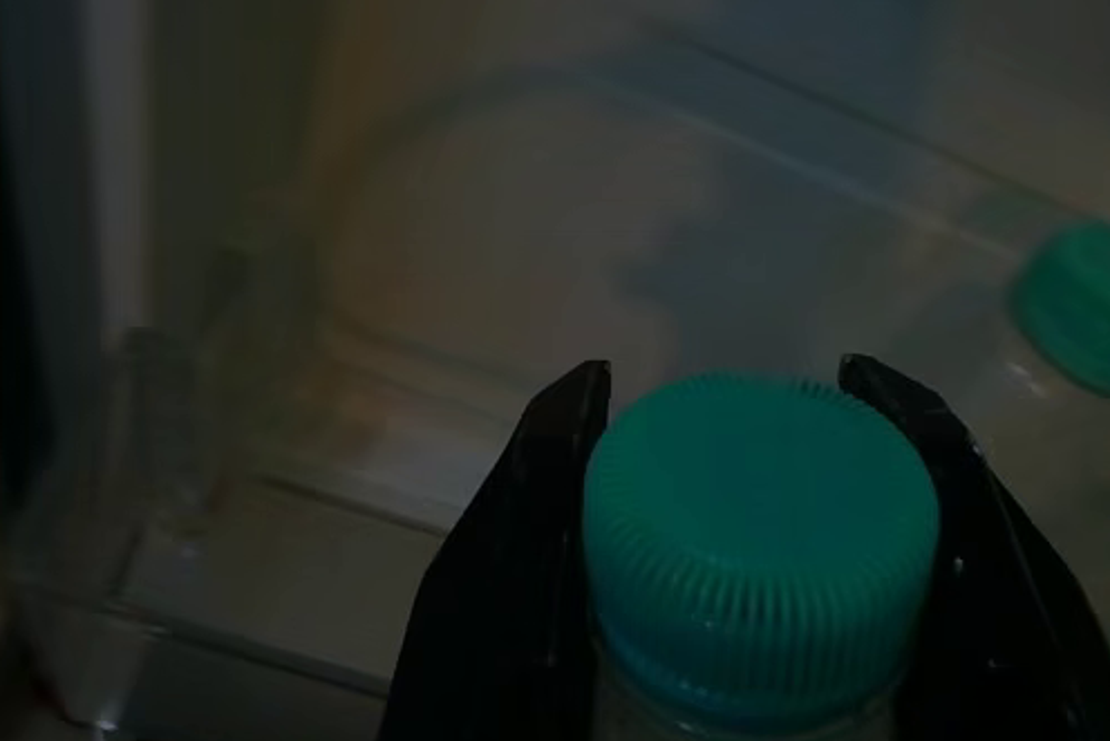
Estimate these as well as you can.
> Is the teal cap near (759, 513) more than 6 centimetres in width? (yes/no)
No
